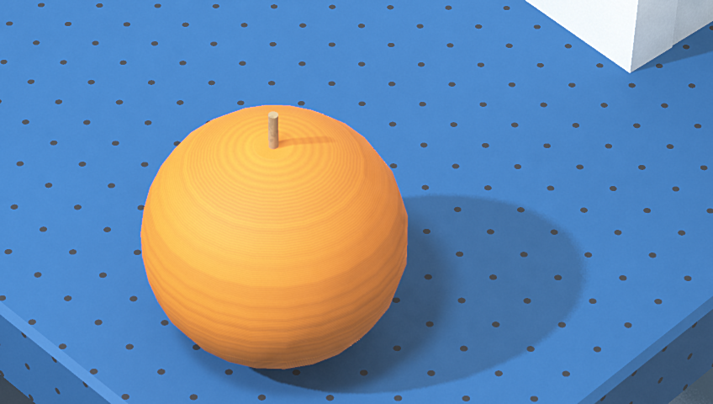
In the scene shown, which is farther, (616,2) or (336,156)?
(616,2)

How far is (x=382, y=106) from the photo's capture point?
73.7cm

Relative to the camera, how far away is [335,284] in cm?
62.6

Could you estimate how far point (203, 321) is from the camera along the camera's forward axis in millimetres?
634

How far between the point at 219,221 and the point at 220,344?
0.034 meters

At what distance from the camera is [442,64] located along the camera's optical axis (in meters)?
0.751

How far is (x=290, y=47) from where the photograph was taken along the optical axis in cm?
75.5

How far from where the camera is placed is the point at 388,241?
0.635 m

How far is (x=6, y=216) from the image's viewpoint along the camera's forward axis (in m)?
0.703

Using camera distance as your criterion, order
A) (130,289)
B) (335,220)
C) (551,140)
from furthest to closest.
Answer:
(551,140), (130,289), (335,220)

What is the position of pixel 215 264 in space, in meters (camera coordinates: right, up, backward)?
(-0.034, -0.015, -0.624)

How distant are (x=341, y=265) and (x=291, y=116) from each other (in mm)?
42

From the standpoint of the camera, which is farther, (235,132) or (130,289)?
(130,289)

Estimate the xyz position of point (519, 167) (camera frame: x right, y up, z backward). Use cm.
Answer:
(4.5, 0.9, -71.9)

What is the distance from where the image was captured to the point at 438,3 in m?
0.771

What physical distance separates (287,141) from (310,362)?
0.186ft

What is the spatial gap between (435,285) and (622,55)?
0.347 feet

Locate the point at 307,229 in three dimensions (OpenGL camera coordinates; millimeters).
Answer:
(-12, -7, -622)

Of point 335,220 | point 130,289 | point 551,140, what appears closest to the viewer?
point 335,220

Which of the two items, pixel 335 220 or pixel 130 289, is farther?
pixel 130 289

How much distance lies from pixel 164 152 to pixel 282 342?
108 mm

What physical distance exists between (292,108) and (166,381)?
3.04 inches

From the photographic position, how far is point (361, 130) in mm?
729
